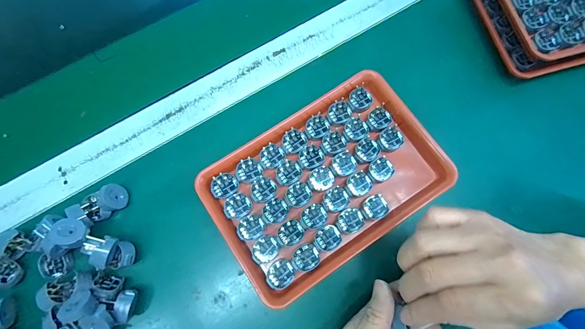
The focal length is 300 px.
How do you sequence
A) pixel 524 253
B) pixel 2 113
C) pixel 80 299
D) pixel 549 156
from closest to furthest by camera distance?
1. pixel 524 253
2. pixel 80 299
3. pixel 549 156
4. pixel 2 113

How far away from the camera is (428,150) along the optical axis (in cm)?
32.9

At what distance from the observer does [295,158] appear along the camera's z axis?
1.077 feet

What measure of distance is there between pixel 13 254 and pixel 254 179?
0.807 feet

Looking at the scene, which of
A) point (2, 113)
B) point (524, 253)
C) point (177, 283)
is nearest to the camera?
point (524, 253)

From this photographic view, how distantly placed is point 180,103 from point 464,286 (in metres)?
0.329

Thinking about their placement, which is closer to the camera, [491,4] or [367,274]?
[367,274]

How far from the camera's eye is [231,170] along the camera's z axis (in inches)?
12.72

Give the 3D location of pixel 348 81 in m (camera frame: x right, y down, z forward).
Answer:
(0.064, -0.094, 0.343)

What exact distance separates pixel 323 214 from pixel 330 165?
0.054m

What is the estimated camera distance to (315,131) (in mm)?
335

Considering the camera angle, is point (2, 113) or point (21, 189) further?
point (2, 113)

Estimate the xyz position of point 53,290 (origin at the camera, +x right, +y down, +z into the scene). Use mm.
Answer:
(-220, 117, 279)

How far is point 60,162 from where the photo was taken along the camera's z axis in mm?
337

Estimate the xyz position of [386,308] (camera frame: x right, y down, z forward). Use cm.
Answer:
(7.4, 11.3, 23.6)

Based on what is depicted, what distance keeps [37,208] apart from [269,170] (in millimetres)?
252

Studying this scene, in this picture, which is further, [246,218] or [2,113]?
[2,113]

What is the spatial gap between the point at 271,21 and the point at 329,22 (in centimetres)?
70.8

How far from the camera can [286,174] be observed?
0.323 metres

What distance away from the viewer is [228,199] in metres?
0.316

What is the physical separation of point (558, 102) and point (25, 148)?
128.1 cm

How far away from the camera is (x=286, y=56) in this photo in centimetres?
37.4

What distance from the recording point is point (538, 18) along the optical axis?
34.2 centimetres
